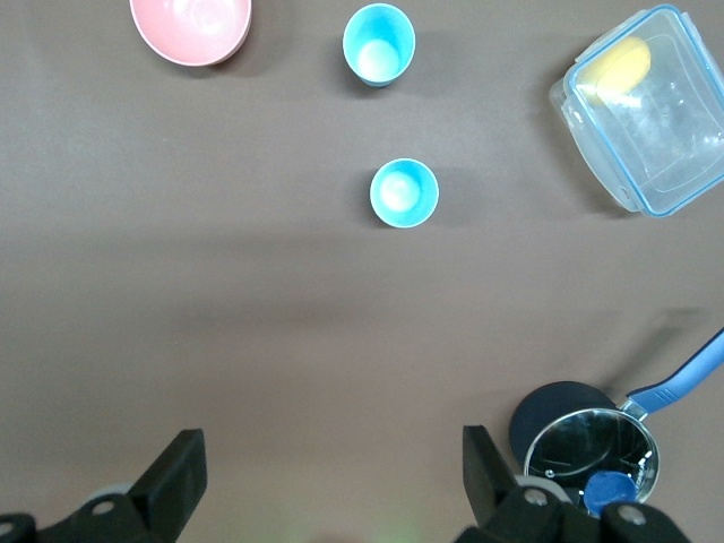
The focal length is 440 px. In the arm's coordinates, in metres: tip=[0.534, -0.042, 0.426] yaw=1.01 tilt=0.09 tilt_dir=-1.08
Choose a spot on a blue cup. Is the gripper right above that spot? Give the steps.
Blue cup: pixel (403, 191)
Spot straight below the gripper: (368, 255)
Offset right in the image ≈ 0.047 m
Offset up in the image ≈ 0.084 m
Image right, in the arm's axes = (cos(yaw), sin(yaw)) = (cos(1.01), sin(1.01)) = (0.532, 0.847)
Image up, in the arm's axes = (-sin(yaw), cos(yaw)) = (-0.847, 0.532)
Move = offset right × image right + offset up × image up = 0.047 × (0.532, 0.847) + 0.084 × (-0.847, 0.532) = (-0.046, 0.084) m
Target = tip + move = (0.534, -0.042) + (-0.046, 0.084) = (0.488, 0.042) m
Length of the move = √((-0.046)² + 0.084²) = 0.096 m
Lined up (within 0.02 m)? 0.096 ≥ 0.02, so no
